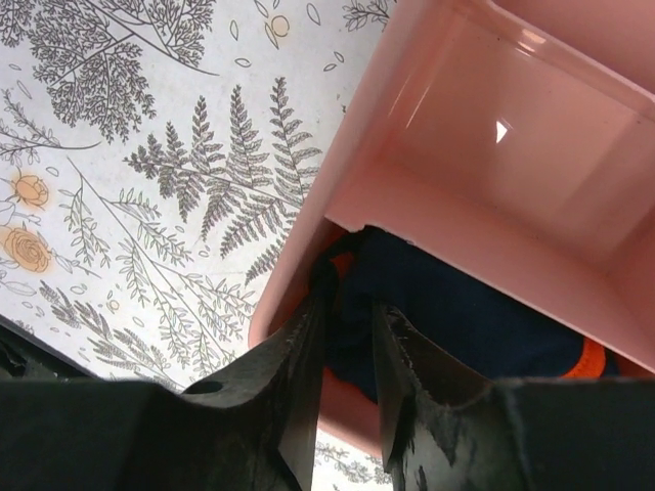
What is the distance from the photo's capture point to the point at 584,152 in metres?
0.16

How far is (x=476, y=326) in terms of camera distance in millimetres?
150

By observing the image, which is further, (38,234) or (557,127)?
(38,234)

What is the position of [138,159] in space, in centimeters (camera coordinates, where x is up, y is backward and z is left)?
(4.1, -21.5, 8.9)

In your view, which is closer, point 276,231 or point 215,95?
point 215,95

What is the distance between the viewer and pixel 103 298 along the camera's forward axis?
0.26 metres

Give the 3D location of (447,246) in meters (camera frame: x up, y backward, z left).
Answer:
(0.000, -0.131, -0.036)

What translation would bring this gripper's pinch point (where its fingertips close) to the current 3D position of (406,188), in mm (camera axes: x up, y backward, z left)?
(41, -11, -22)

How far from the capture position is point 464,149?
0.17m

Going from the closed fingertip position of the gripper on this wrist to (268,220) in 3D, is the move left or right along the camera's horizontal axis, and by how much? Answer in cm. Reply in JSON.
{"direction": "left", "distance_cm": 3.4}

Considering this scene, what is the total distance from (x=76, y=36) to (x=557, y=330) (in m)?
0.23

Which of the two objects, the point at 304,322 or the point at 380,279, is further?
the point at 380,279

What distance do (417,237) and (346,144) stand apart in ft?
0.13

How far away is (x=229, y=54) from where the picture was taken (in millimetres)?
184

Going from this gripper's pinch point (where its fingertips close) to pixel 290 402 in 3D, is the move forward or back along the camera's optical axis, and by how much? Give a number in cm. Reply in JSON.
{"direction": "back", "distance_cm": 7.0}

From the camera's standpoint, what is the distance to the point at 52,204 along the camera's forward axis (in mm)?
239

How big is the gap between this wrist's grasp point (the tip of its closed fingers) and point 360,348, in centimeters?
1.6

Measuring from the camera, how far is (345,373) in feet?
0.49

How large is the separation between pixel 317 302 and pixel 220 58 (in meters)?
0.12

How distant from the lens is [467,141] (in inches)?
6.79

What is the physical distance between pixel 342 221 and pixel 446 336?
0.06m

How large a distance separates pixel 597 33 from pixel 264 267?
0.17 metres

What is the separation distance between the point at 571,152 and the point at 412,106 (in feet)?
0.21

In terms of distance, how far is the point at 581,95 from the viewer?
15.7 cm

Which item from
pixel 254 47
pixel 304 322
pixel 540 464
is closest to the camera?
pixel 540 464

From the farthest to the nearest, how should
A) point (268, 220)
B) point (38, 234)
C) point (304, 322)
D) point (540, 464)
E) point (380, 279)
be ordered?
point (38, 234)
point (268, 220)
point (380, 279)
point (304, 322)
point (540, 464)

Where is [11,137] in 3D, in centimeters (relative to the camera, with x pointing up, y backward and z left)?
(5.4, -22.8, 15.7)
